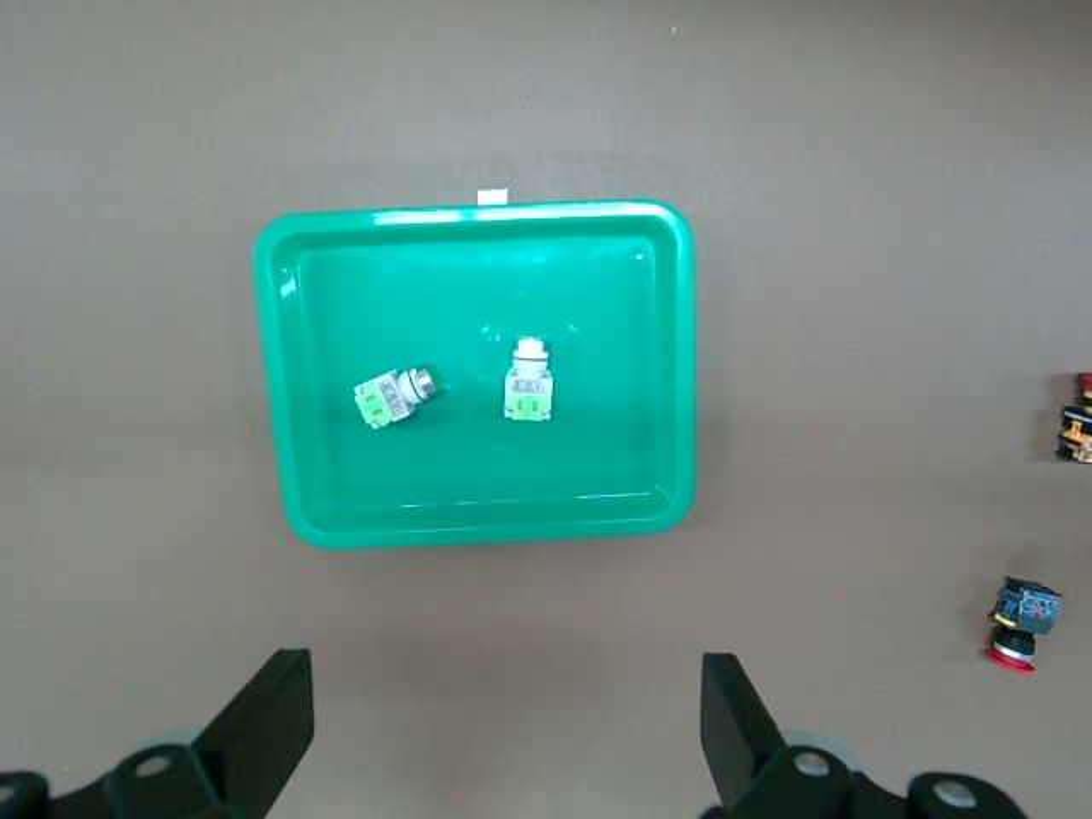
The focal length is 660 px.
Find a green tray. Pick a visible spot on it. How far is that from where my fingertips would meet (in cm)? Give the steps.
Where the fingertips would meet: pixel (509, 667), depth ≈ 16.4 cm
Green tray: pixel (369, 294), depth ≈ 53.1 cm
Ahead = object depth - fingertip depth = 53.1 - 16.4 = 36.7 cm
Right of the fingertips ≈ -13.6 cm
Down from the fingertips ≈ -16.1 cm
Total distance = √(ahead² + right² + down²) = √(36.7² + (-13.6)² + (-16.1)²) = 42.3 cm
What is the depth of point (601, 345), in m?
0.545
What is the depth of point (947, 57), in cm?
51.0
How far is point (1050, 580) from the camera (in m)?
0.601
